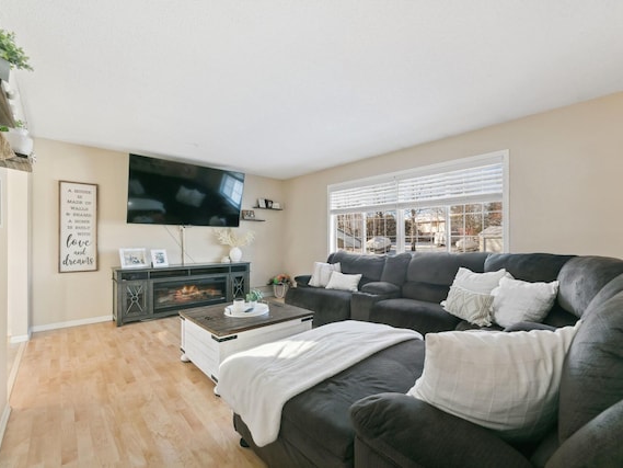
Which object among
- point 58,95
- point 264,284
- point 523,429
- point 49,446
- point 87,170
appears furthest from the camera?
point 264,284

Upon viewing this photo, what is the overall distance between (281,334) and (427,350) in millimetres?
1884

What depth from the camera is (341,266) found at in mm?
4331

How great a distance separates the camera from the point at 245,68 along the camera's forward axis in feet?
7.26

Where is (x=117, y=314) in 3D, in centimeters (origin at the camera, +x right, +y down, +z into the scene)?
(-253, 105, 402)

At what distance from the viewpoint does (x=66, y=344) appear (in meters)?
3.38

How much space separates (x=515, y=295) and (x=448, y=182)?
1.88 meters

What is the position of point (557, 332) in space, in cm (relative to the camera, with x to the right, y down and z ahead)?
(80, 32, 93)

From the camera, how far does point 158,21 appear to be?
177 cm

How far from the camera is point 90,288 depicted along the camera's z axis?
4190 millimetres

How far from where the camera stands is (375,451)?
0.88m

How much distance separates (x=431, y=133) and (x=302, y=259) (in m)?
3.25

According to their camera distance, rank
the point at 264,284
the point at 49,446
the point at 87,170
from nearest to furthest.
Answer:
the point at 49,446
the point at 87,170
the point at 264,284

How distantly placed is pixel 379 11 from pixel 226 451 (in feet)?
8.51

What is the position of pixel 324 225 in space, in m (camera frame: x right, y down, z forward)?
(0.25, -0.16, 5.31)

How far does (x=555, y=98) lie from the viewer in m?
2.55

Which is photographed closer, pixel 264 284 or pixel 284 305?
pixel 284 305

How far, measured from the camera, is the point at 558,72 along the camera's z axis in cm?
216

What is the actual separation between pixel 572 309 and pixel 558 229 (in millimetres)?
1365

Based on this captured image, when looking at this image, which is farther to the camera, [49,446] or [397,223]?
[397,223]

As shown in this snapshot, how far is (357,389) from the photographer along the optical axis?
1.32m

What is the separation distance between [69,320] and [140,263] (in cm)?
106

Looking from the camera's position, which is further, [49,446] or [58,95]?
[58,95]
